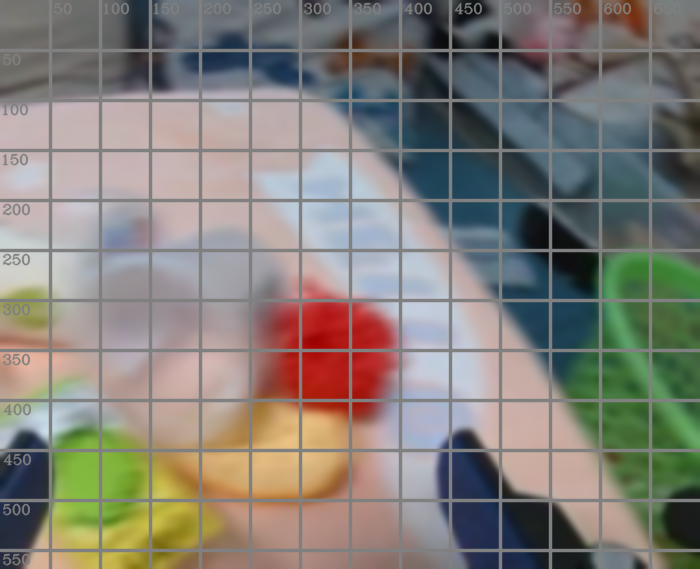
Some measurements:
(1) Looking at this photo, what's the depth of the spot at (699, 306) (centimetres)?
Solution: Roughly 49.0 cm.
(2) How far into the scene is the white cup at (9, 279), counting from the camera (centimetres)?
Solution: Roughly 27.7 cm.
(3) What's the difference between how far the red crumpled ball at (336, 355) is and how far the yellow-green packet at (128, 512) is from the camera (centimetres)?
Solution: Roughly 8.5 cm.
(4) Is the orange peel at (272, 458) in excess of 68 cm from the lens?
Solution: No.
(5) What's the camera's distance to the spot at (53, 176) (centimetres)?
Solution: Roughly 44.5 cm.
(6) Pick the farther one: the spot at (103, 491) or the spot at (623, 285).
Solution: The spot at (623, 285).
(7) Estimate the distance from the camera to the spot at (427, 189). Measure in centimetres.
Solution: Roughly 113.9 cm.
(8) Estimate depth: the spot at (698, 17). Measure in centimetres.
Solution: Roughly 94.0 cm.
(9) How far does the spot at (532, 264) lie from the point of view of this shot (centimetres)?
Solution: Roughly 98.6 cm.
